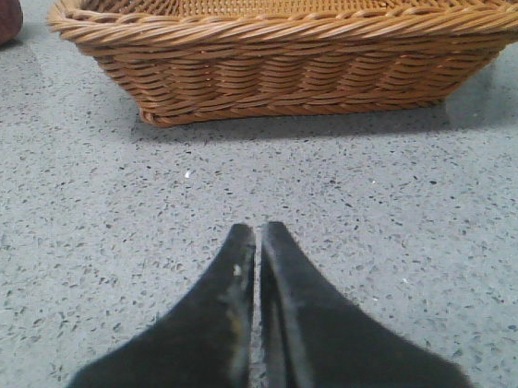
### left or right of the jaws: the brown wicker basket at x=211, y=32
Left

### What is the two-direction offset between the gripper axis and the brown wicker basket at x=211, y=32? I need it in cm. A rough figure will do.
Left by 2cm / up by 5cm

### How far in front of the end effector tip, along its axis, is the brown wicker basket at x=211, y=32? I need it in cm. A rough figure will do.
10cm

